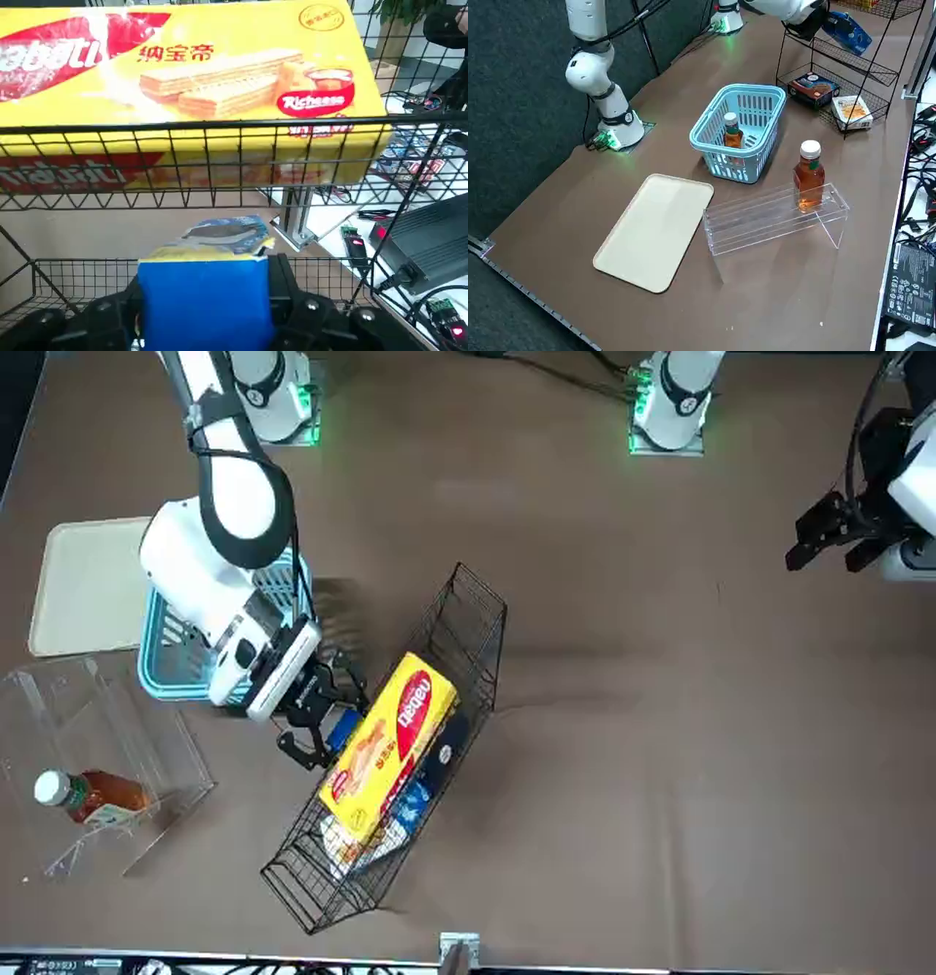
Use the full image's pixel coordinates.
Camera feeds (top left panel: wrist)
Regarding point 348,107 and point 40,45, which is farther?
point 40,45

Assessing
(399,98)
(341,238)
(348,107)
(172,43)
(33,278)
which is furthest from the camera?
(399,98)

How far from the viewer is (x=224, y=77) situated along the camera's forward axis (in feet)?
0.406

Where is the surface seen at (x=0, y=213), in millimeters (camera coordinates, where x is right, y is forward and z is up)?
(-512, 608, -77)

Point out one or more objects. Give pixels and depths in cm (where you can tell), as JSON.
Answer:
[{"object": "Oreo cookies", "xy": [206, 311]}, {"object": "yellow wafer box", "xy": [183, 73], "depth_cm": 12.6}]

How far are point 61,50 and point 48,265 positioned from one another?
50.5 cm

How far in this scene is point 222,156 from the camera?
0.109 metres

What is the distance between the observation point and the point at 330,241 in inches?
21.40

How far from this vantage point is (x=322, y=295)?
0.459 metres

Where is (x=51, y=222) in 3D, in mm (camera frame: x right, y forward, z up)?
(-388, 589, -91)

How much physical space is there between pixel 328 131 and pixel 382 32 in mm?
3554

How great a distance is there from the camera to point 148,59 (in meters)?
0.131

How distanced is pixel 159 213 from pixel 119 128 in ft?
1.725

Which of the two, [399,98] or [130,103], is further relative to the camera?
[399,98]

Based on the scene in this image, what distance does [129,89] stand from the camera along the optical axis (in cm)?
12.2

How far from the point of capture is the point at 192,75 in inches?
4.94

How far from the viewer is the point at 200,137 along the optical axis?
0.340 feet

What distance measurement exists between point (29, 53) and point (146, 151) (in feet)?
0.281
